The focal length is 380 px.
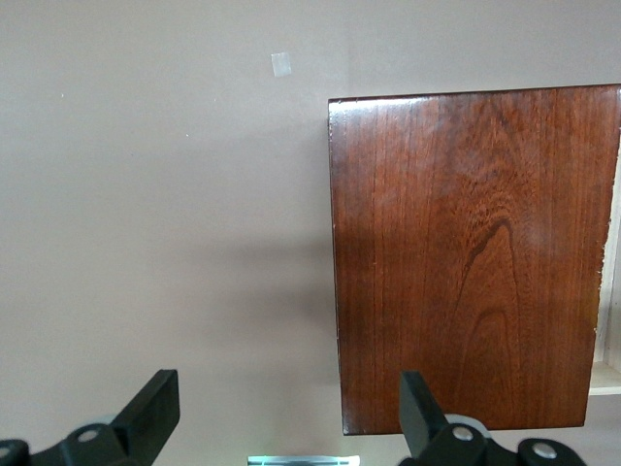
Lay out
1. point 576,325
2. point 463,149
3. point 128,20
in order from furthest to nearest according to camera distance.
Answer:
1. point 128,20
2. point 576,325
3. point 463,149

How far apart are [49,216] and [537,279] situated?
65.9cm

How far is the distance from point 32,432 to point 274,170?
630 mm

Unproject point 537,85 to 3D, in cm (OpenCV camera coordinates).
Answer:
(30.9, -20.9, 51.6)

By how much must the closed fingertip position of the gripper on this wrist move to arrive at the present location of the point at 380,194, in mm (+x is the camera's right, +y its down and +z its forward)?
(72, -101, 179)

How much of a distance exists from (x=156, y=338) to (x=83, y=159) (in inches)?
11.75

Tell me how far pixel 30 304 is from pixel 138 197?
0.262 metres

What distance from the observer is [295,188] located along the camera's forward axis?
0.555m

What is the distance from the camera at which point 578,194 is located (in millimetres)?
341

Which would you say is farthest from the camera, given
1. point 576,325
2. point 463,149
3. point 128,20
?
point 128,20

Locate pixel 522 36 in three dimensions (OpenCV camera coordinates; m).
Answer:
(0.282, -0.271, 0.503)

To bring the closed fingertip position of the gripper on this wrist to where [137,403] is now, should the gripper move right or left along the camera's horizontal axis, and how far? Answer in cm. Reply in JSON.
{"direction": "left", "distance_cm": 4.8}

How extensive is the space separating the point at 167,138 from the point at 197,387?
0.408m

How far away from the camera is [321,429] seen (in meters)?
0.646

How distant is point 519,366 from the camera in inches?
15.00

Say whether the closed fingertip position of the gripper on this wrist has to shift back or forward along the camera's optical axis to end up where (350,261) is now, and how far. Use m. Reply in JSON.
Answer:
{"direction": "forward", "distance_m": 0.193}

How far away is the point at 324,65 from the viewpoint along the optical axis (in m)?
0.516

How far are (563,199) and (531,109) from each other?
0.289 feet

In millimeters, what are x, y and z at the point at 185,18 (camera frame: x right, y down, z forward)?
(-173, -296, 506)

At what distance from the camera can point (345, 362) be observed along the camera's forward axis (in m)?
0.382

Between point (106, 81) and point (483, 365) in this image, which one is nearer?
point (483, 365)

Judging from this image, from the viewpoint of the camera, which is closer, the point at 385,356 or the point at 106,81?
the point at 385,356

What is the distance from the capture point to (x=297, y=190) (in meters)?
0.555

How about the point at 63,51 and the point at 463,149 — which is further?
the point at 63,51

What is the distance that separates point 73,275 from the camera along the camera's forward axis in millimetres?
592

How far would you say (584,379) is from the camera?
383 mm

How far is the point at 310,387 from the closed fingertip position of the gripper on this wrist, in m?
0.500
